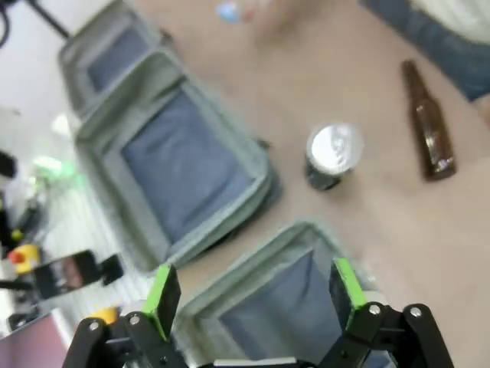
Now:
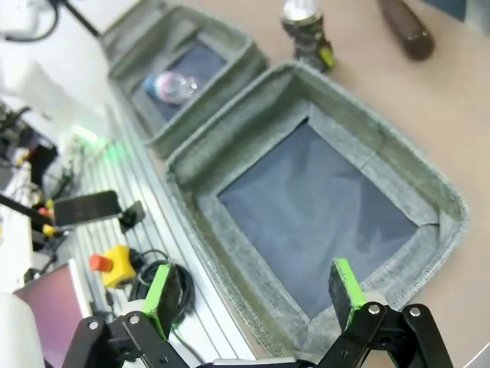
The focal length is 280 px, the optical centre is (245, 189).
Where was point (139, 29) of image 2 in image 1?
[106, 42]
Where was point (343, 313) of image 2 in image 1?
on the gripper
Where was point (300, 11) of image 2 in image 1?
[333, 156]
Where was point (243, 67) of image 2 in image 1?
[252, 198]
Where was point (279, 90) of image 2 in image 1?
[292, 236]
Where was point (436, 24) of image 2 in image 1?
[458, 126]
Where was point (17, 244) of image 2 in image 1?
out of view
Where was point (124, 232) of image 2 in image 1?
[105, 285]
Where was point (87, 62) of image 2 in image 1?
[45, 56]
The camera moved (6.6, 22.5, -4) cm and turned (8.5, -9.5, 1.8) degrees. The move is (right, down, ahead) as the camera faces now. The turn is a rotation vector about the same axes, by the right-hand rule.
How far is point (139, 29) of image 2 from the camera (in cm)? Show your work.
Match in image 1: (106, 42)
Lens distortion: too large to triangulate
Depth: about 73.0 cm
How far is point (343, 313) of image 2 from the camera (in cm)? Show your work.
Match in image 1: it moves with the camera, so can't triangulate
Depth: about 10.6 cm
